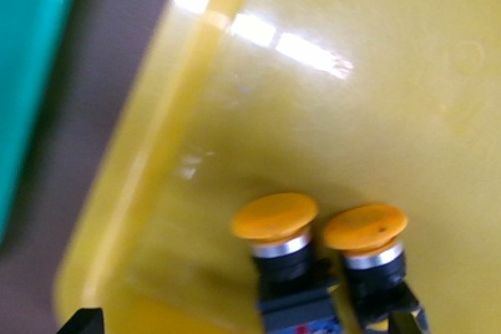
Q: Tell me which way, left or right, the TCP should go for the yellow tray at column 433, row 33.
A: Right.
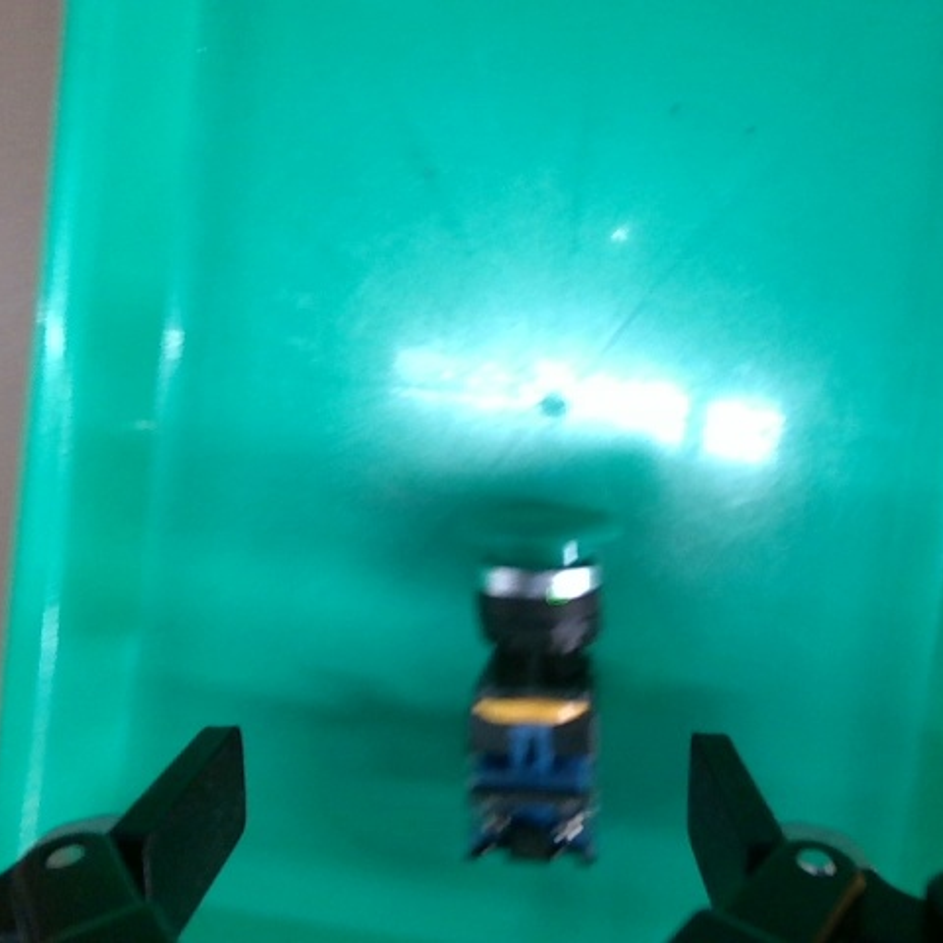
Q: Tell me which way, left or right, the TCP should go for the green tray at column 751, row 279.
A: Right.
